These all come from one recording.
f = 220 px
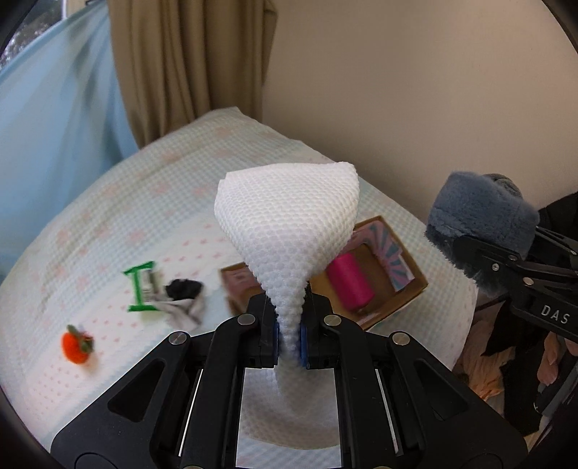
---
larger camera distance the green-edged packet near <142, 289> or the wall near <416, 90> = wall
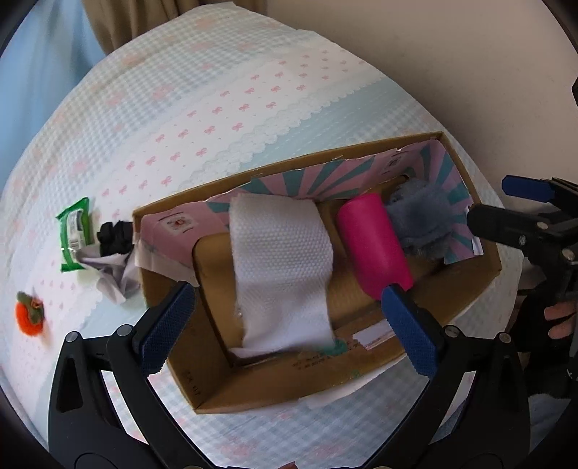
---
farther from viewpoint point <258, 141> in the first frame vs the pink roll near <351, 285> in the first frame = point <258, 141> in the first frame
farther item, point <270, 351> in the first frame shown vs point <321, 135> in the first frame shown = point <321, 135> in the first frame shown
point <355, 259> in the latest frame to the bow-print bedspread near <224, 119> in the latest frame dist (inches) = 9.6
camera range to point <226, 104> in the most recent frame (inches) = 11.1
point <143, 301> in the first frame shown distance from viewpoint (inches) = 14.0
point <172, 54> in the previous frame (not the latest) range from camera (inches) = 18.2
